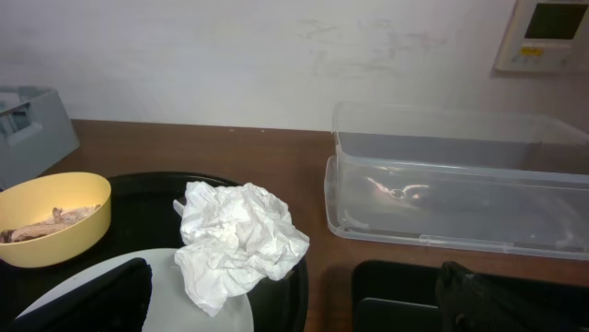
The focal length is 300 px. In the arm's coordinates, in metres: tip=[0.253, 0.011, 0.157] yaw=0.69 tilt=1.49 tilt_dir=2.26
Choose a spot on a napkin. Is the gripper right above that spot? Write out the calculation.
Napkin: pixel (235, 242)
Where the gripper would land: below the image
Error right in the image ≈ -0.050 m
Error up in the image ≈ 0.141 m
Image right, in the arm's axes = (cos(yaw), sin(yaw)) = (cos(0.69), sin(0.69)) = (0.771, 0.637)
Image up, in the arm's axes = (-sin(yaw), cos(yaw)) = (-0.637, 0.771)
Move = error right × image right + error up × image up = -0.050 × (0.771, 0.637) + 0.141 × (-0.637, 0.771) = (-0.128, 0.077) m
New position = tip + move = (0.253, 0.011) + (-0.128, 0.077) = (0.125, 0.088) m
Distance to move = √((-0.128)² + 0.077²) = 0.149 m
Lined up (within 0.02 m)? 0.149 ≥ 0.02, so no
